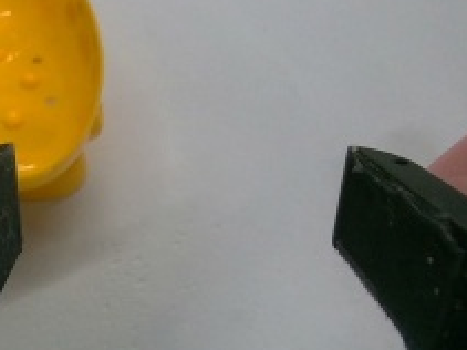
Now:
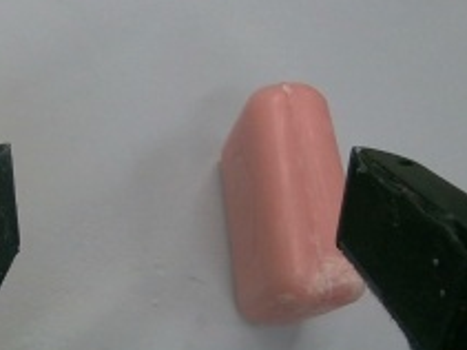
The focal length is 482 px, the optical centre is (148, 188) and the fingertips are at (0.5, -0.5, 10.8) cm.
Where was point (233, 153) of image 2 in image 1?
[451, 173]
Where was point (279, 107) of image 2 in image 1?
out of view
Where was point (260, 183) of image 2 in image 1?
out of view
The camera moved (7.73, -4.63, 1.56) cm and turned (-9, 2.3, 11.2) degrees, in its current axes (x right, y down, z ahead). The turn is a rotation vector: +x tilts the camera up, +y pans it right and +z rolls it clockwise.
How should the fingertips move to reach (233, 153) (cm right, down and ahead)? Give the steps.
Match in image 1: (451, 173)
Lens distortion: small
With the camera's turn undone = (451, 173) rotated by (9, -2.3, -11.2) degrees = (416, 41)
Shift in x = 416 − 233 = 183 px
Pixels from centre = 416 − 148 = 268 px
Depth = (focal length × move right − pixels from centre × move ahead) / shift = (482 × 7.73 − 268 × 1.56) / 183 = (3725.86 − 418.08) / 183 = 3307.78 / 183 = 18.1 cm
Right of the camera = (x − centre x) × depth / focal length = (233 − 148) × 18.1 / 482 = 3.2 cm
Down from the camera = (y − centre y) × depth / focal length = (153 − 188) × 18.1 / 482 = -1.3 cm
Offset = (right, down, depth) − fingertips = (3.2, -1.3, 18.1) − (0.5, -0.5, 10.8) = (2.7, -0.8, 7.3) cm
Between the fingers? no
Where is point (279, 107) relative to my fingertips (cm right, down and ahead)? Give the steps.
Match in image 1: out of view, so can't triangulate
Depth ≈ 16.2 cm
Right of the camera = (x − centre x) × depth / focal length = (279 − 148) × 16.2 / 482 = 4.4 cm
Down from the camera = (y − centre y) × depth / focal length = (107 − 188) × 16.2 / 482 = -2.7 cm
Offset = (right, down, depth) − fingertips = (4.4, -2.7, 16.2) − (0.5, -0.5, 10.8) = (3.9, -2.2, 5.4) cm
Between the fingers? no
